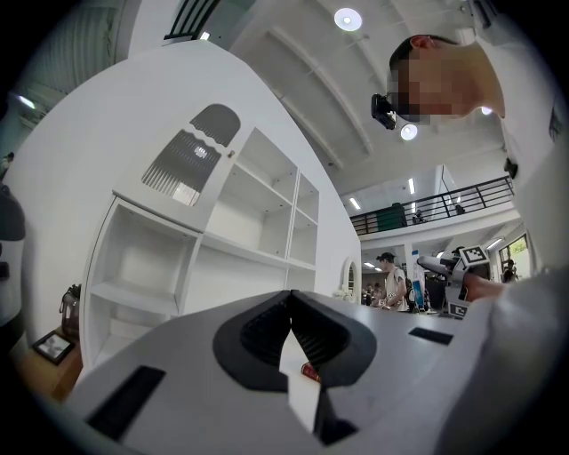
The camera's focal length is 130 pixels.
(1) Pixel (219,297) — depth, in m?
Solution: 0.617 m
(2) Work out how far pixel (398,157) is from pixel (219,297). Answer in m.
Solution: 6.287 m
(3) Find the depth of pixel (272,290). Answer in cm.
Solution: 87.4 cm
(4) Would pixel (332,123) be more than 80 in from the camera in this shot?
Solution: yes
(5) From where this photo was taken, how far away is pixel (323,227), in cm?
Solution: 147.3 cm
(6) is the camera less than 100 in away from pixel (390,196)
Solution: no
